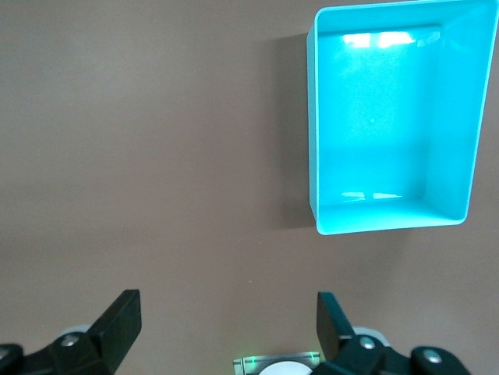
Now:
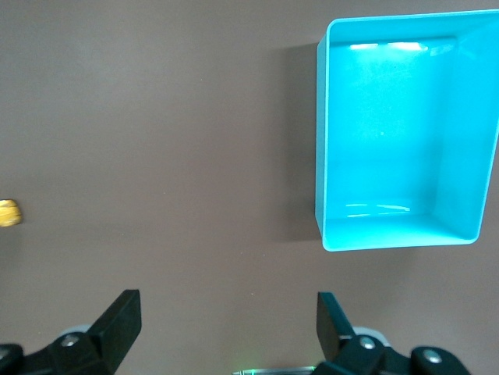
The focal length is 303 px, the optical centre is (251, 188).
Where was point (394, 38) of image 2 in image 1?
[381, 27]
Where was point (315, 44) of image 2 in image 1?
[305, 34]
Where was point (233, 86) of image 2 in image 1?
[226, 77]
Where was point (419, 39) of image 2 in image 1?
[405, 27]
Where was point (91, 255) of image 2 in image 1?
[92, 247]
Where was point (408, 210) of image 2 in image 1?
[400, 196]
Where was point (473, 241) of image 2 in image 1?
[462, 221]
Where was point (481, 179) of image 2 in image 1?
[468, 161]
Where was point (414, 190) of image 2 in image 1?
[405, 175]
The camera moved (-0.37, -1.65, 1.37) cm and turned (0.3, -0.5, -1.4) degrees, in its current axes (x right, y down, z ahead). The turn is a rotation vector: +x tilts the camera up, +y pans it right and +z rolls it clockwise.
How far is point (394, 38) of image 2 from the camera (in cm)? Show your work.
Match in image 1: (381, 27)
Lens distortion: small
With the camera's turn undone = (381, 27) rotated by (-0.3, 0.5, 1.4) degrees = (388, 32)
Parallax in x = 388 - 394 = -6 px, too small to triangulate
Estimated depth ≈ 46.2 cm
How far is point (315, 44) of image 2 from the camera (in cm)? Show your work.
Match in image 1: (305, 34)
Lens distortion: small
With the camera's turn undone = (305, 34) rotated by (-0.3, 0.5, 1.4) degrees = (311, 37)
Parallax in y = 37 - 44 = -7 px, too small to triangulate
Estimated depth ≈ 46.9 cm
